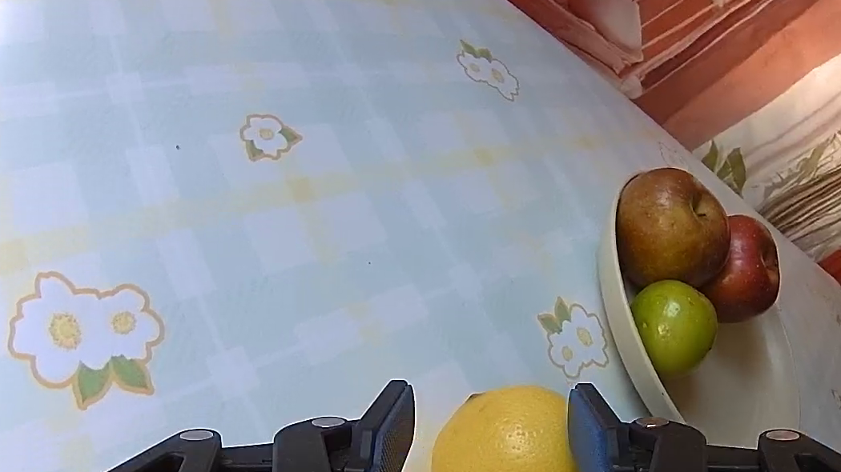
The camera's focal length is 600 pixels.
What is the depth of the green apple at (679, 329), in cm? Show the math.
Real span ≈ 4.3 cm
Edge pixels: (661, 280), (693, 367)
Span in pixels = √((693 - 661)² + (367 - 280)²) = 93 px
Distance = focal length × real span / span in pixels = 600 × 4.3 / 93 = 27.7 cm
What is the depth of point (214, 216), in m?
0.18
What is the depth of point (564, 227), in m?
0.31
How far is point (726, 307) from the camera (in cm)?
31.8
